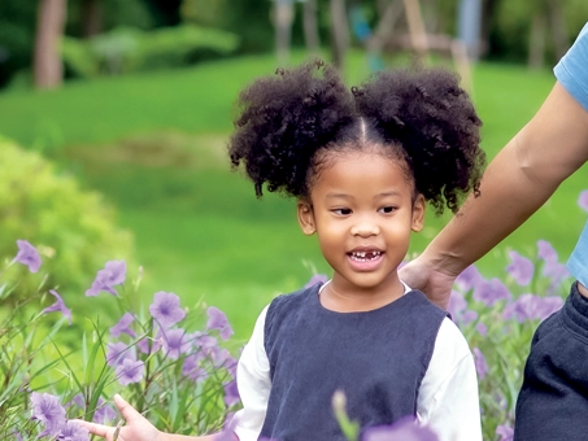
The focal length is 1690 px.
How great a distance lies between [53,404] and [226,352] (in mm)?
1033

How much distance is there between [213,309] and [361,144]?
785mm

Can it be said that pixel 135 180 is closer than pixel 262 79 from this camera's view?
No

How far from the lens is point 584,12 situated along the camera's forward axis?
31.2m

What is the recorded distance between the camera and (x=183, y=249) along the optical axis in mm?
9626

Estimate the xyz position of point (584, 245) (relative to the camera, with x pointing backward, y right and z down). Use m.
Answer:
(-2.47, 0.42, 0.04)

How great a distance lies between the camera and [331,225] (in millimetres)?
2092

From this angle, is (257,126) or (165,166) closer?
(257,126)

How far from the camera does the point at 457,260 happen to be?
2584 millimetres

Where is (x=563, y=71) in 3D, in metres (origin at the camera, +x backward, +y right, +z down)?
(-2.47, 0.39, -0.22)

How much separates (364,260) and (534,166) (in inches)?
22.3

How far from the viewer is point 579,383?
2.38 metres

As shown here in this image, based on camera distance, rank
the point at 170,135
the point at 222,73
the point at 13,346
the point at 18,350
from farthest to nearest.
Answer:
the point at 222,73 > the point at 170,135 > the point at 13,346 > the point at 18,350

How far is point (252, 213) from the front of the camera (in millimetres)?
11208

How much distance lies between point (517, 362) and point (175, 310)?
118 cm

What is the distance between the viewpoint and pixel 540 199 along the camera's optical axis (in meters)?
2.58

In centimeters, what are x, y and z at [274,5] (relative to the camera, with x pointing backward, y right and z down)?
(-3835, -45, -488)

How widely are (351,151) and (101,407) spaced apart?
841 millimetres

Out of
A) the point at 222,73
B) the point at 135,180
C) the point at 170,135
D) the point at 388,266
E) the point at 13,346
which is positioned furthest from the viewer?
the point at 222,73

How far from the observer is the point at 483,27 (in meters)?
35.6

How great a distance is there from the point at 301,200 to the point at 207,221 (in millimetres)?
8457

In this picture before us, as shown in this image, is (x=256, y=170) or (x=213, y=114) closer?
(x=256, y=170)

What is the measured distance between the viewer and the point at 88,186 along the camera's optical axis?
40.1 ft
